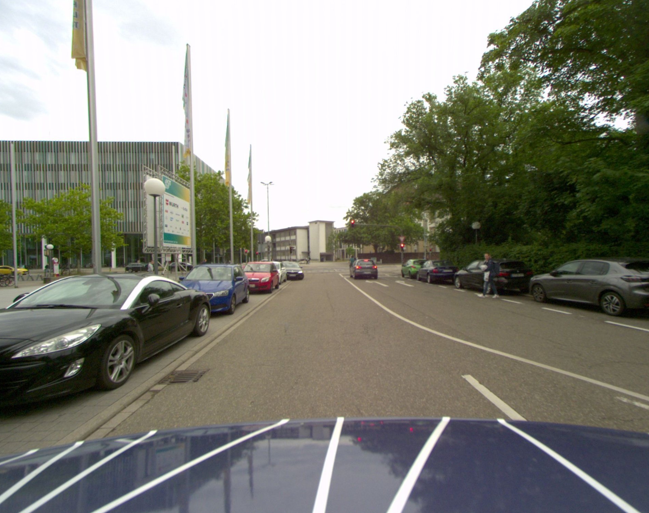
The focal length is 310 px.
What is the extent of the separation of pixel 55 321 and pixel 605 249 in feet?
50.6

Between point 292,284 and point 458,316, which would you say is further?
point 292,284

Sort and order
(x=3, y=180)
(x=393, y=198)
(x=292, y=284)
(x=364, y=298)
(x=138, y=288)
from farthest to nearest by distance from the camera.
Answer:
(x=3, y=180)
(x=393, y=198)
(x=292, y=284)
(x=364, y=298)
(x=138, y=288)

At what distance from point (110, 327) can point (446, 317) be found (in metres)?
7.24

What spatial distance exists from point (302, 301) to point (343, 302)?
1.82 meters

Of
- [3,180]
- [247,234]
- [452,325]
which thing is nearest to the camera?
[452,325]

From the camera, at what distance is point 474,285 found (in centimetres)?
1404

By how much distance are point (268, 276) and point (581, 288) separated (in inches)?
467

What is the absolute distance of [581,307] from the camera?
842cm

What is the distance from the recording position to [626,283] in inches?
279

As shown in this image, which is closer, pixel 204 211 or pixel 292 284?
pixel 292 284

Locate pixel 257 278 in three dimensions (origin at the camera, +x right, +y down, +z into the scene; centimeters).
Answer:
(-300, 99, 1443)

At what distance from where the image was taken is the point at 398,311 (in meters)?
9.25

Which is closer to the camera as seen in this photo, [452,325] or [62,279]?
[452,325]

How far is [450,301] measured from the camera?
10943 mm

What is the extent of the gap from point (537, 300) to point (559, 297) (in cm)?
95

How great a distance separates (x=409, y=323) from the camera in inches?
298

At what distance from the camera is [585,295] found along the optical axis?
8.05 m

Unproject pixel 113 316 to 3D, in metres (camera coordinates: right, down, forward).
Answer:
(-2.80, 0.80, 4.34)

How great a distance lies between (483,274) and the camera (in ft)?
36.9

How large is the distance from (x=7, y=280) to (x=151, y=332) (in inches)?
1092

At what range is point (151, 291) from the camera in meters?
5.14

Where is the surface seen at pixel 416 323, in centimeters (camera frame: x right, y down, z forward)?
(226, 164, 744)
